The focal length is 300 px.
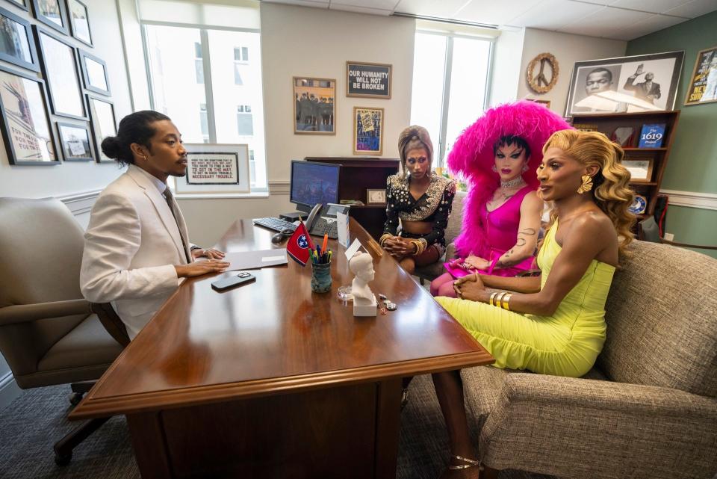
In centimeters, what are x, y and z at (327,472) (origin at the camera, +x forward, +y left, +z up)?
(88, 9, -69)

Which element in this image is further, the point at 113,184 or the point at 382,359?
the point at 113,184

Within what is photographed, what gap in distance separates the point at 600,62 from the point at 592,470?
4.17 metres

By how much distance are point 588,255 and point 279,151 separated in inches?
117

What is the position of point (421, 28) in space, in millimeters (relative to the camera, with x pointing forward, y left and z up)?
(3523, -749, 2510)

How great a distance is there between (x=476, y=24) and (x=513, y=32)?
1.75 ft

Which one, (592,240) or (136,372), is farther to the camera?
(592,240)

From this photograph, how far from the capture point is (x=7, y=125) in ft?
4.87

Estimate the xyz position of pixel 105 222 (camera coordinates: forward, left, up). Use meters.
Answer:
(1.03, 0.87, 0.06)

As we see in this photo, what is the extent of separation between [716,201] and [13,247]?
528 centimetres

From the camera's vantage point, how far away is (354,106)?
10.7 feet

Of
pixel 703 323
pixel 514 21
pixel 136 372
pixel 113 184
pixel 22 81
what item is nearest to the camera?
pixel 136 372

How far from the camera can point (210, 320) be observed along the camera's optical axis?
0.86m

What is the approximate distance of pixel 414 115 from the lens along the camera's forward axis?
3.82 metres

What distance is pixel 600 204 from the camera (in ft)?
3.50

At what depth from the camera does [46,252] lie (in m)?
1.24

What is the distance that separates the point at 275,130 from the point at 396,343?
298 centimetres

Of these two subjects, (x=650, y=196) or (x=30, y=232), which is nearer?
(x=30, y=232)

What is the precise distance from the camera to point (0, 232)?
1088 mm

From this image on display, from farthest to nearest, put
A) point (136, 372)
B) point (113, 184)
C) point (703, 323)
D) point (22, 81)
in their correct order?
point (22, 81) > point (113, 184) > point (703, 323) > point (136, 372)

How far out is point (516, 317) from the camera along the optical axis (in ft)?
3.71

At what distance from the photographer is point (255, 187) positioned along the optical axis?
3627 mm

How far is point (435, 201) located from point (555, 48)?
3057 millimetres
